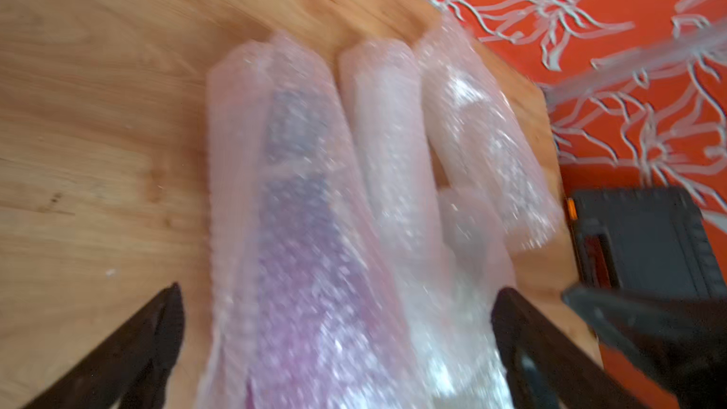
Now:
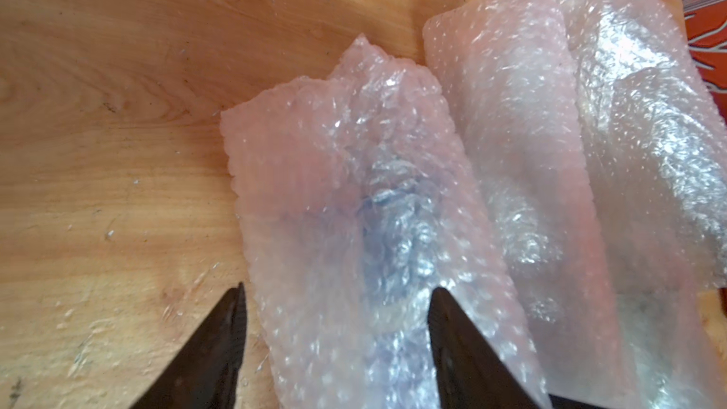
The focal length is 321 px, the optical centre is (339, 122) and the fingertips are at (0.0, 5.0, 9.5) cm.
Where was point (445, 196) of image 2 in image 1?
[317, 104]
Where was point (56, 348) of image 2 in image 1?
[83, 181]
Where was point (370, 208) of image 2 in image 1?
[273, 101]
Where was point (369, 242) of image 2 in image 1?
[270, 116]
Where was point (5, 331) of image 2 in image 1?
[58, 162]
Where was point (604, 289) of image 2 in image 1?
[430, 205]
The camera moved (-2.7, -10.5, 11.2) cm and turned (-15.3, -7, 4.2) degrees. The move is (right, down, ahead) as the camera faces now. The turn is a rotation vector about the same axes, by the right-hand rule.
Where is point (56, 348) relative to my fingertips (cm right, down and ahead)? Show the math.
Match in image 1: (83, 181)
Lens distortion: small
Without the rotation = (83, 181) rotated by (15.3, 7, -4.2) degrees = (147, 109)
Parallax in y = 109 − 348 = -239 px
Pixels from centre = 109 − 122 = -13 px
Depth = (focal length × move down − pixels from centre × move ahead) / parallax = (321 × (-10.5) − (-13) × 11.2) / (-239) = (-3370.5 − (-145.6)) / (-239) = -3224.9 / (-239) = 13.5 cm
Right of the camera ≈ -11.9 cm
Down from the camera ≈ 8.9 cm
From the fingertips = (right, down, depth) − fingertips = (-11.9, 8.9, 13.5) − (0.0, 5.0, 9.5) = (-11.9, 3.9, 4.0) cm
Is that point where the fingertips would close? no
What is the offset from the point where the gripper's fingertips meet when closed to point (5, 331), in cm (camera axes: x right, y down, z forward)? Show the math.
Match in image 1: (58, 162)
Lens distortion: small
Without the rotation = (58, 162) rotated by (15.3, 7, -4.2) degrees = (122, 93)
Parallax in y = 93 − 331 = -238 px
Pixels from centre = 93 − 122 = -29 px
Depth = (focal length × move down − pixels from centre × move ahead) / parallax = (321 × (-10.5) − (-29) × 11.2) / (-238) = (-3370.5 − (-324.8)) / (-238) = -3045.7 / (-238) = 12.8 cm
Right of the camera ≈ -13.4 cm
Down from the camera ≈ 7.8 cm
From the fingertips = (right, down, depth) − fingertips = (-13.4, 7.8, 12.8) − (0.0, 5.0, 9.5) = (-13.4, 2.8, 3.3) cm
Is that point where the fingertips would close? no
